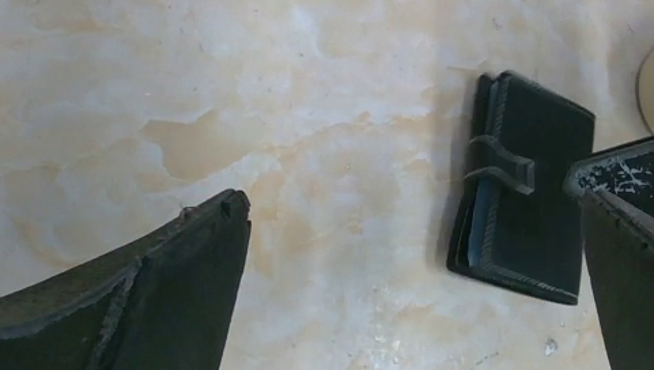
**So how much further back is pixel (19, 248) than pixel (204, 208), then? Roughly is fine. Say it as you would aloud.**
ten centimetres

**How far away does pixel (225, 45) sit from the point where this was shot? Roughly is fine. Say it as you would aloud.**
twenty-seven centimetres

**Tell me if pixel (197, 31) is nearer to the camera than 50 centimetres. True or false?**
true

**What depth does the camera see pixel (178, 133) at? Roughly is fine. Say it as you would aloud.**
twenty-six centimetres

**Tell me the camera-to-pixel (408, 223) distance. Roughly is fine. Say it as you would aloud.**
twenty-eight centimetres

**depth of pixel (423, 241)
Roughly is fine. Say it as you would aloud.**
twenty-eight centimetres

